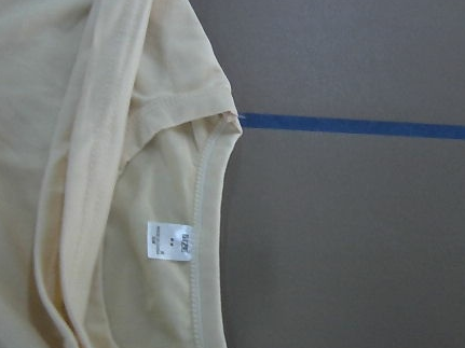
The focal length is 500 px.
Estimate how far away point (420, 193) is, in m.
0.322
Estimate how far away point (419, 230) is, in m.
0.315
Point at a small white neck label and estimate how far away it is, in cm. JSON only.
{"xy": [171, 241], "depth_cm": 28.1}
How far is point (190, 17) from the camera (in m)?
0.317
